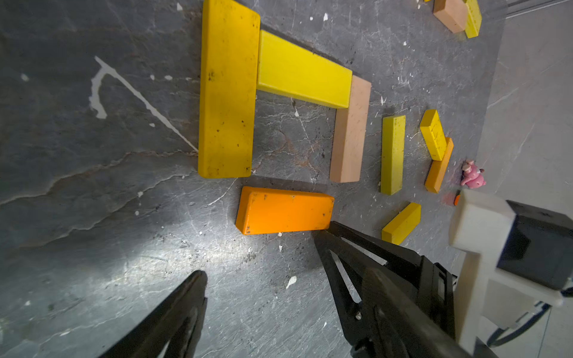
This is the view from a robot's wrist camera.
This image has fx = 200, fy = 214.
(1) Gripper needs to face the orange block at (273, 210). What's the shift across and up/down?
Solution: Left by 0.3 inches, up by 0.0 inches
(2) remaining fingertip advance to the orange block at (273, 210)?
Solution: Around 2.1 inches
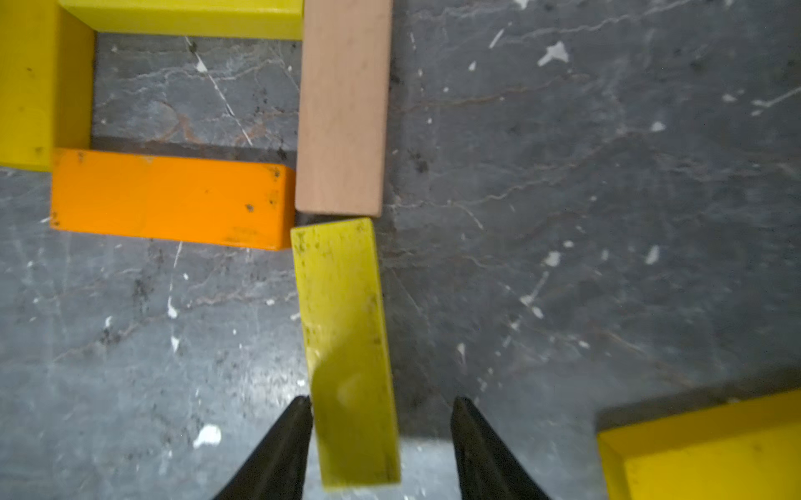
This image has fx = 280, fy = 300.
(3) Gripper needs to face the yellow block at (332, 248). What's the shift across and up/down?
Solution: Left by 0.8 inches, up by 1.8 inches
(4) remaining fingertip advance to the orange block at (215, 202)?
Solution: Around 1.3 inches
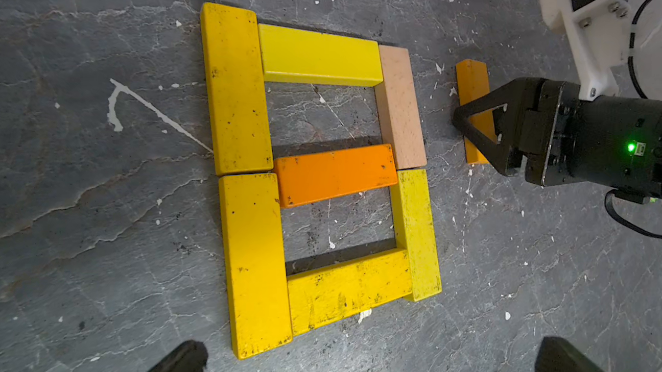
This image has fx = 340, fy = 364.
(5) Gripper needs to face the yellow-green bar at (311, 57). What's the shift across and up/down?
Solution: Left by 1.6 inches, up by 1.9 inches
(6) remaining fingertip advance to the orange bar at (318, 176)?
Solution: Around 5.0 inches
